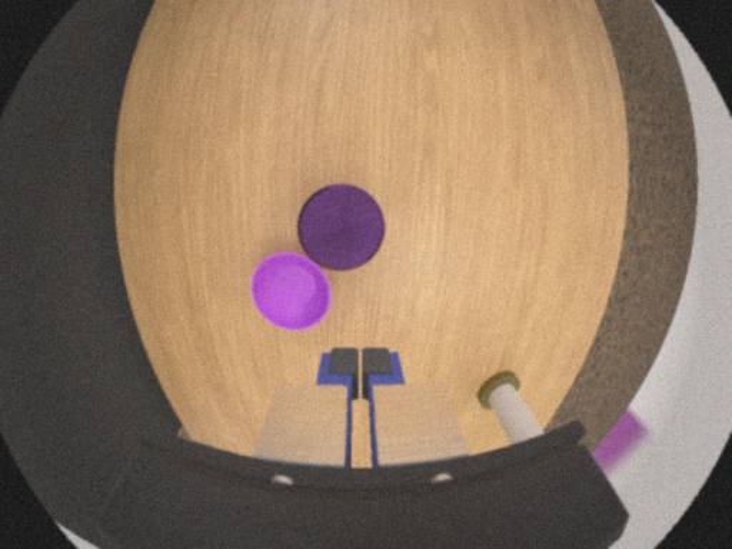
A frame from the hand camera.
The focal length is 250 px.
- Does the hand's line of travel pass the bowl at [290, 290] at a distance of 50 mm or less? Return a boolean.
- false
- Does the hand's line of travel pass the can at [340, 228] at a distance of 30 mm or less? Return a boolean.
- false
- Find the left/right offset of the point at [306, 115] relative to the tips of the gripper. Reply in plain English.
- Close to 66 mm left.
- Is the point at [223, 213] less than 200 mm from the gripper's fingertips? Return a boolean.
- false
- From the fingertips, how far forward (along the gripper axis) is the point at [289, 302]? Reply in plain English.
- The point at [289, 302] is 223 mm ahead.
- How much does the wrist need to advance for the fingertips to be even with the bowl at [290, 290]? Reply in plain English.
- Estimated 223 mm.
